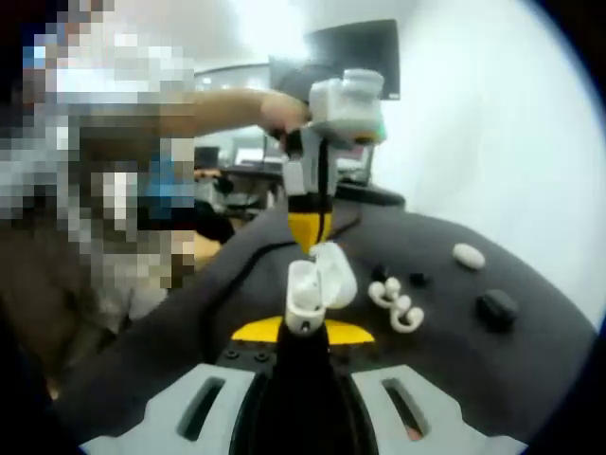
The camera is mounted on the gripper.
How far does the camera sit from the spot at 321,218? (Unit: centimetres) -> Looks like 21.6 cm.
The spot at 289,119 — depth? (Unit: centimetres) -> Depth: 18.5 cm.
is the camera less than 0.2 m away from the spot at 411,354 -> Yes.
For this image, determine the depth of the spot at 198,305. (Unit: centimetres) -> That's 12.1 cm.
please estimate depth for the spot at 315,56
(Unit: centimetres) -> The depth is 59.5 cm.
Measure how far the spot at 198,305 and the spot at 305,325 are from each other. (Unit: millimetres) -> Straight line: 80 mm.
